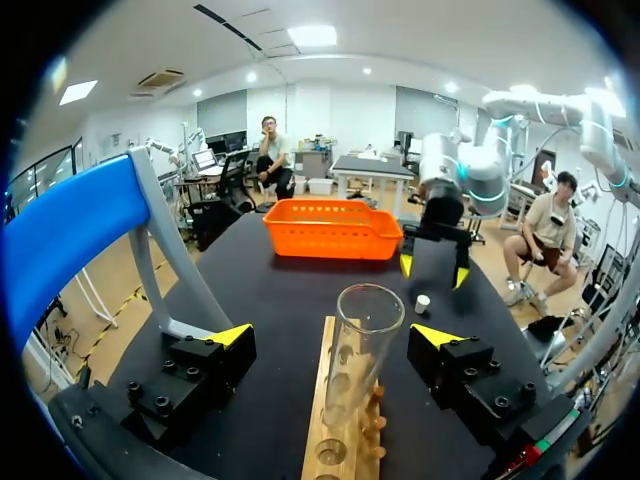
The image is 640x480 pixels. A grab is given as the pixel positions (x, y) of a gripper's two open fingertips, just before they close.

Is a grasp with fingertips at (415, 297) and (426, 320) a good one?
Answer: Yes

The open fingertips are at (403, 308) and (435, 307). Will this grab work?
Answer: Yes

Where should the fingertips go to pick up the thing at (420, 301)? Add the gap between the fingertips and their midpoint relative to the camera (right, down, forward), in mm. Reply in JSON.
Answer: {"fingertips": [[409, 304], [431, 313]], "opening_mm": 42, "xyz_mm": [152, 99, 324]}

